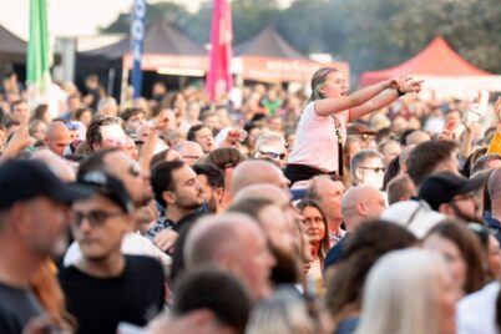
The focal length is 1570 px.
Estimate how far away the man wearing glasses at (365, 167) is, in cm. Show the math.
Edges: (369, 149), (369, 186)
Actual span ≈ 27.8 cm
Span in pixels = 186 - 149 = 37 px
Depth = focal length × actual span / span in pixels = 1570 × 27.8 / 37 = 1179.6 cm
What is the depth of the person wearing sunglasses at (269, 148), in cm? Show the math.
Edges: (278, 132), (278, 166)
Actual span ≈ 27.5 cm
Span in pixels = 166 - 132 = 34 px
Depth = focal length × actual span / span in pixels = 1570 × 27.5 / 34 = 1269.9 cm
